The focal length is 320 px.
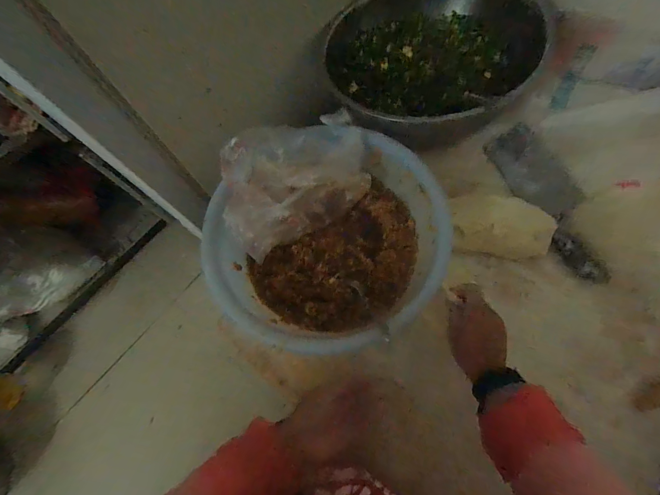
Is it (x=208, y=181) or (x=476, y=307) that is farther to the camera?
(x=208, y=181)

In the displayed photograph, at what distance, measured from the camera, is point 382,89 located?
0.633 metres

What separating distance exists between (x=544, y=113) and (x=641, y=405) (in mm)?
478

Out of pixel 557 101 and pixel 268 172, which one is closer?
pixel 268 172

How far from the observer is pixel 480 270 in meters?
0.531

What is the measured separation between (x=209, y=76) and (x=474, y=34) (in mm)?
502

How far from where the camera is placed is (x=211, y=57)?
0.508 meters

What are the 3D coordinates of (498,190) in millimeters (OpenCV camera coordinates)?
(308, -104, 591)

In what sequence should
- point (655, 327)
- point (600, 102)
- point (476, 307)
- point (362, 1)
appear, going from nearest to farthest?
point (476, 307) < point (655, 327) < point (600, 102) < point (362, 1)

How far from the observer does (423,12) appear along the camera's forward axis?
673mm

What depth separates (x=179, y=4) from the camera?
0.442m

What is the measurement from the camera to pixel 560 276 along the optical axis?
501 millimetres

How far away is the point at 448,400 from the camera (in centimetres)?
50.3

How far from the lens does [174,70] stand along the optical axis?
1.551 feet

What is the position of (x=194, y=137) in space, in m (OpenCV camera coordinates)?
(-0.228, -0.185, 0.545)

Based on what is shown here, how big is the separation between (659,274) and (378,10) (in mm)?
687

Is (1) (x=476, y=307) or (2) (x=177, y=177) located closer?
(1) (x=476, y=307)

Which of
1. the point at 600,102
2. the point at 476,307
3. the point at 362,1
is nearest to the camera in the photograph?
the point at 476,307

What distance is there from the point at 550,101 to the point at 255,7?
0.526 m

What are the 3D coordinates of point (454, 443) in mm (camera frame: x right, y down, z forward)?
(183, 287, 475)

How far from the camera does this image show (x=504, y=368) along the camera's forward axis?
1.269 ft

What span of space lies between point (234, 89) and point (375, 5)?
37.5 cm

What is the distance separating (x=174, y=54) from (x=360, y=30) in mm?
402
